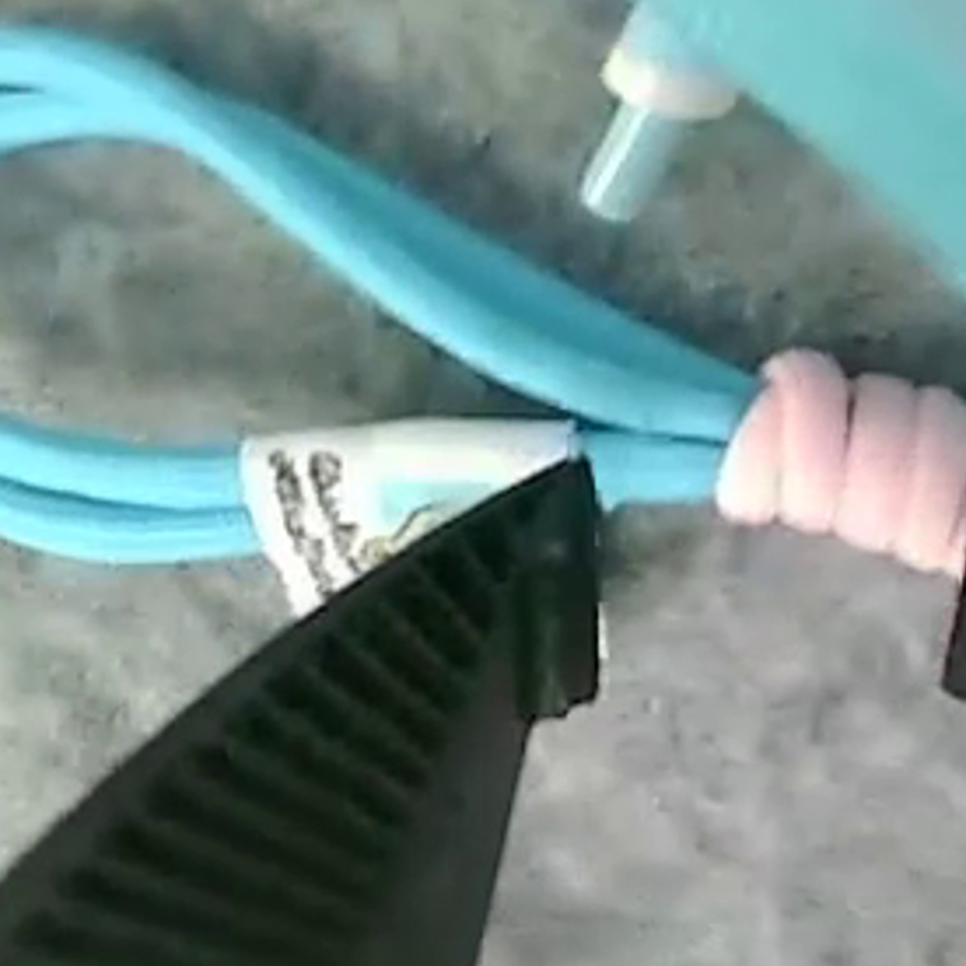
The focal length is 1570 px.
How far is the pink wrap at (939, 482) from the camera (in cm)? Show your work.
Real size: about 1.6 cm
Opposite edges: (915, 569), (963, 401)
Size in pixels = sqrt((963 - 915)^2 + (569 - 401)^2) = 175 px
Distance from the camera = focal length * real size / size in pixels = 1570 * 1.6 / 175 = 14.4 cm
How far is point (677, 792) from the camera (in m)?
0.159
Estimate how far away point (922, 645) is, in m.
0.147
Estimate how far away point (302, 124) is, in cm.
15.1
